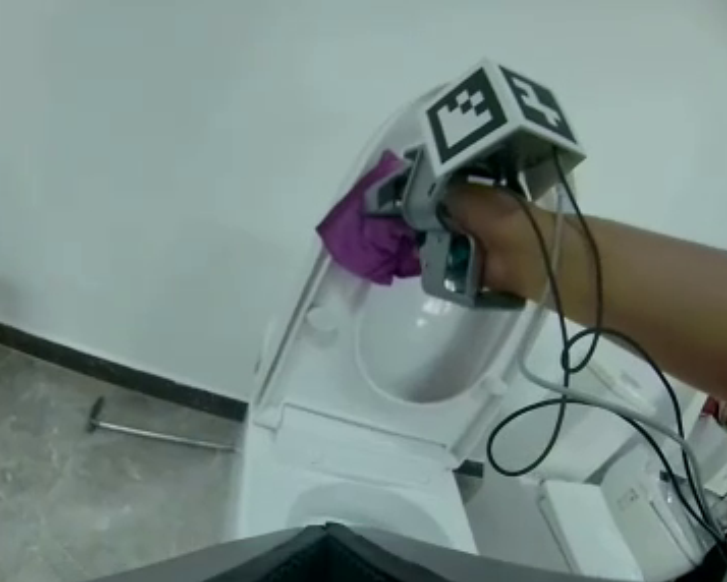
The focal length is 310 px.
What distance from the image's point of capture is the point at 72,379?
70.6 centimetres

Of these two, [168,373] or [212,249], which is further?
[168,373]

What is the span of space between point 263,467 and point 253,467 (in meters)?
0.014

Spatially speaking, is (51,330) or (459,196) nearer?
(459,196)

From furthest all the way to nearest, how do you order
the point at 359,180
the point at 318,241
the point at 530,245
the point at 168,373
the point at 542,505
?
1. the point at 168,373
2. the point at 542,505
3. the point at 318,241
4. the point at 359,180
5. the point at 530,245

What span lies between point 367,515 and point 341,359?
0.918 feet

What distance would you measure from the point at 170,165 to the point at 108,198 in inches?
7.22

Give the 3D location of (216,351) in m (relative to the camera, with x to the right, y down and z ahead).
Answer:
(-0.419, 0.160, 0.810)

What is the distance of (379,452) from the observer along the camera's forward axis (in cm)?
43.8

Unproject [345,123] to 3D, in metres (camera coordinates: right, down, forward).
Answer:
(-0.032, -0.374, 0.678)

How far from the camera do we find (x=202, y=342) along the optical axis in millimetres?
796

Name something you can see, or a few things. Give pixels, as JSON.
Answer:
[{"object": "bare white wall", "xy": [165, 98]}]

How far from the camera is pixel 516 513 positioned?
628 millimetres

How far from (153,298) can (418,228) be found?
0.770 meters

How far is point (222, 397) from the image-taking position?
862mm

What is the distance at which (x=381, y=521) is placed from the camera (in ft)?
1.392

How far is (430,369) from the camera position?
1.680ft

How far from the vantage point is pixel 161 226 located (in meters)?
0.677
